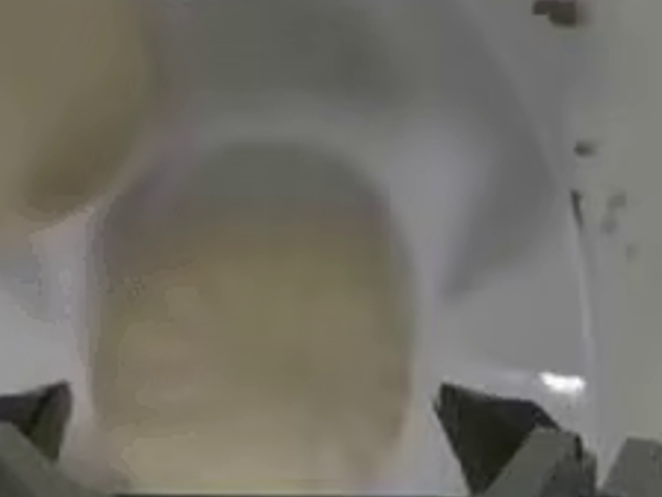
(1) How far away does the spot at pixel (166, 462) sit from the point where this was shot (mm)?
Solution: 258 mm or so.
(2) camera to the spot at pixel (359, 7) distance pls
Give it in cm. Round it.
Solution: The depth is 24 cm.
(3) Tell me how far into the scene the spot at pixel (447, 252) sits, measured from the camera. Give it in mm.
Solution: That's 257 mm.
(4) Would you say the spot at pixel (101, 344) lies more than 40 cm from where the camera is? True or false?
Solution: false
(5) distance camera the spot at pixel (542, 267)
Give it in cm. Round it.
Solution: About 26 cm from the camera.
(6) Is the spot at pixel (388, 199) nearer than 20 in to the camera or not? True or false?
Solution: true
